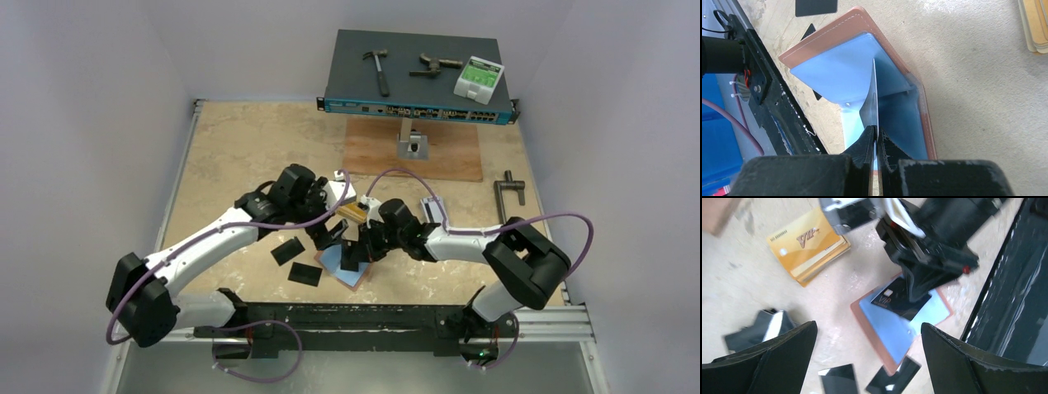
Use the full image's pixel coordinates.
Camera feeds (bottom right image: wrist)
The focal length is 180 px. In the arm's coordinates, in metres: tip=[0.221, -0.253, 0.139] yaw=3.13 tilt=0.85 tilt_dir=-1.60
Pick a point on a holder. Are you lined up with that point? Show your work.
Holder: at (893, 331)
Going straight down, the gripper lands at: (869, 316)
Gap right in the image ≈ 0.035 m
Gap up in the image ≈ -0.022 m
Image right, in the arm's axes = (cos(yaw), sin(yaw)) = (cos(3.13), sin(3.13)) = (-1.000, 0.012)
Image up, in the arm's axes = (-sin(yaw), cos(yaw)) = (-0.012, -1.000)
Move = gap right · image right + gap up · image up = 0.035 · (-1.000, 0.012) + (-0.022) · (-0.012, -1.000) = (-0.035, 0.022) m
Target = tip + move = (0.221, -0.253) + (-0.035, 0.022) = (0.186, -0.231) m
Length of the move = √((-0.035)² + 0.022²) = 0.041 m
Lined up (within 0.02 m)? 0.041 ≥ 0.02, so no
